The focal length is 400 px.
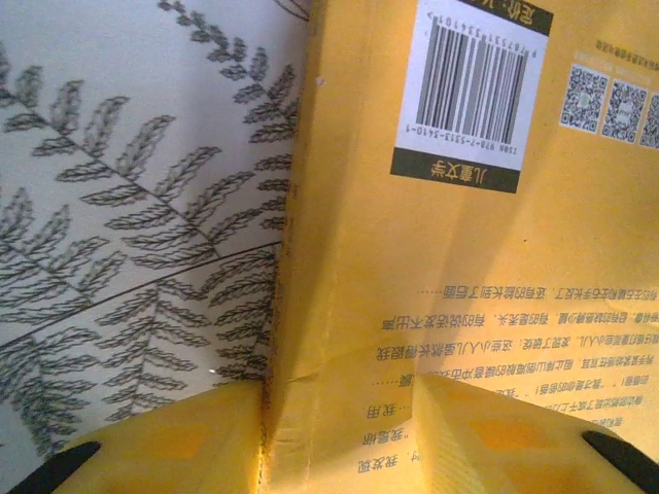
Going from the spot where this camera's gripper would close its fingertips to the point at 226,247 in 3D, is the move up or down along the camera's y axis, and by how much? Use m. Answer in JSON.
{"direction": "up", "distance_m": 0.034}

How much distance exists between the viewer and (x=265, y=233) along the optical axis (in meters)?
0.09

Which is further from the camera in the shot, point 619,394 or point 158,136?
point 619,394

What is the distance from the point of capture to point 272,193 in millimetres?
84

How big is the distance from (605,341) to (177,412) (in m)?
0.12

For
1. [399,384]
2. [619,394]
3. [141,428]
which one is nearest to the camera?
[141,428]

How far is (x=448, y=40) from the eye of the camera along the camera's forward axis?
0.255 feet

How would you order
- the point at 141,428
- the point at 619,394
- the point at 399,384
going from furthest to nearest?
the point at 619,394 > the point at 399,384 > the point at 141,428

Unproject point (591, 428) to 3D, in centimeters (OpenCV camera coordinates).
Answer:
(4.2, 3.0, 6.5)

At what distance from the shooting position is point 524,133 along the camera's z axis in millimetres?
89

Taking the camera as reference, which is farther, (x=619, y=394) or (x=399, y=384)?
(x=619, y=394)

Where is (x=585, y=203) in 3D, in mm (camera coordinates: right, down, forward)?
(64, -11, 101)

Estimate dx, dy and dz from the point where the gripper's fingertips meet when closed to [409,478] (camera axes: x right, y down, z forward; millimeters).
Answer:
(18, 24, 8)

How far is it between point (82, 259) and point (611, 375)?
0.473 feet

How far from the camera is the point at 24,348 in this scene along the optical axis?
7.2cm

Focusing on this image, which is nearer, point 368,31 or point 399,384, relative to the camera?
point 368,31

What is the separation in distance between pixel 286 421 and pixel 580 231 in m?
0.09

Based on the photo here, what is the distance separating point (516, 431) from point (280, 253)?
5.5 cm

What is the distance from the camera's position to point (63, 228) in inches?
2.78

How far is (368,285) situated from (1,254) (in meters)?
0.07

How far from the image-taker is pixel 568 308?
107 mm

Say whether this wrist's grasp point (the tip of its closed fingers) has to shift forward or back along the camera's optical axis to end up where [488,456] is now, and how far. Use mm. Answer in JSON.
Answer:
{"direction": "back", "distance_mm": 35}

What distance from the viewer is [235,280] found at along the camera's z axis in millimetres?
85

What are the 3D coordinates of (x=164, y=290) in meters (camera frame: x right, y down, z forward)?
(-0.034, 0.009, 0.080)

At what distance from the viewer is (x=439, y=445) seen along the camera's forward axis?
0.07 metres

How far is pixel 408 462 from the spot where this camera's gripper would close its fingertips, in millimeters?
27
